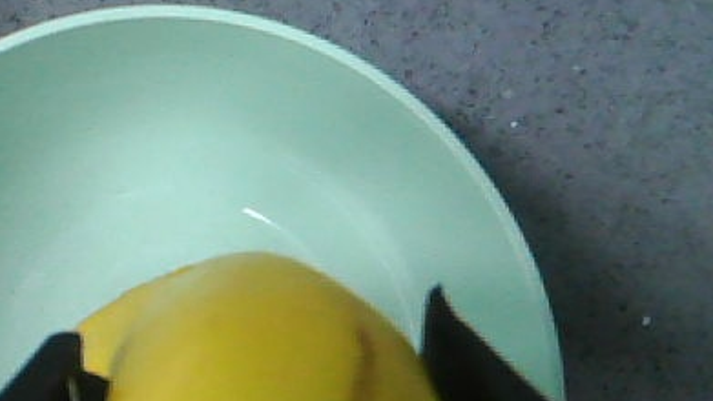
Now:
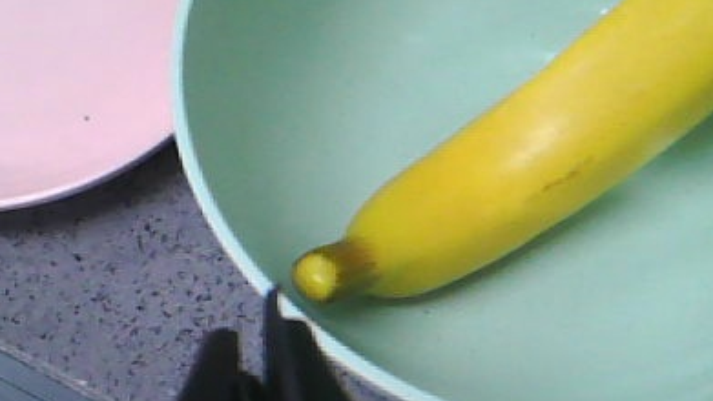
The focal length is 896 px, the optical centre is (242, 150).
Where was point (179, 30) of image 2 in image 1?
out of view
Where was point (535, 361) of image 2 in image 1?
out of view
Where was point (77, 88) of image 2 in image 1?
out of view
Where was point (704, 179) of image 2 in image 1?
hidden
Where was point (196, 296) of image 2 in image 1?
out of view
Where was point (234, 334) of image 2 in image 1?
on the gripper
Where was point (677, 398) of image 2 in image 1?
out of view
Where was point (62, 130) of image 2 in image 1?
out of view
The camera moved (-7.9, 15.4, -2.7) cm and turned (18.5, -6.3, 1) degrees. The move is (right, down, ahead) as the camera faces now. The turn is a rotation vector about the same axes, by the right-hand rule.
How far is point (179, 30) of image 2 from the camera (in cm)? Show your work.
Match in image 1: out of view, so can't triangulate
Estimated depth ≈ 23.4 cm
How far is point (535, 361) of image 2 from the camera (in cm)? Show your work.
Match in image 1: out of view, so can't triangulate
Estimated depth ≈ 25.7 cm
